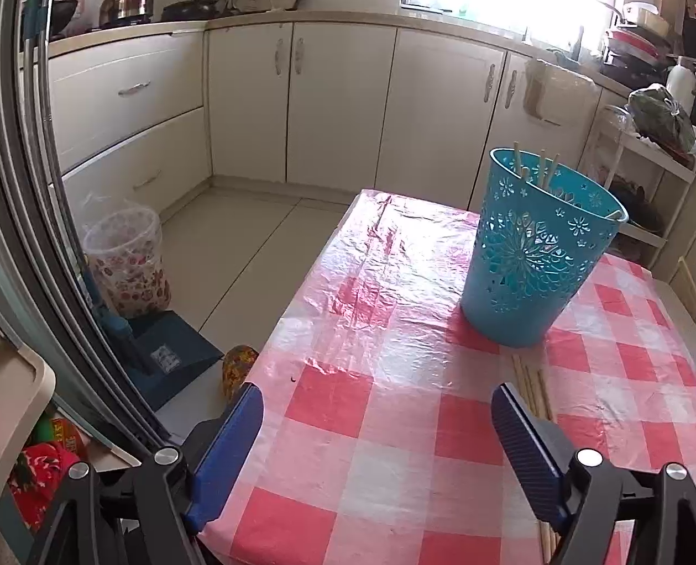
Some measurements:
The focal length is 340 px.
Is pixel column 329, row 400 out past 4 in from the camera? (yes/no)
Yes.
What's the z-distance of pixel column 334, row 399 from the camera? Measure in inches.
It's about 9.6 in away.
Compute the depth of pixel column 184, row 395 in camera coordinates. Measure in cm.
Roughly 70.3 cm from the viewpoint.
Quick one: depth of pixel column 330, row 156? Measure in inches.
Roughly 50.2 in from the viewpoint.
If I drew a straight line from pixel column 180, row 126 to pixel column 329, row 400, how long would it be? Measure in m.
Approximately 1.295 m.
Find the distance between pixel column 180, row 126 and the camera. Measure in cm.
Its depth is about 111.8 cm.
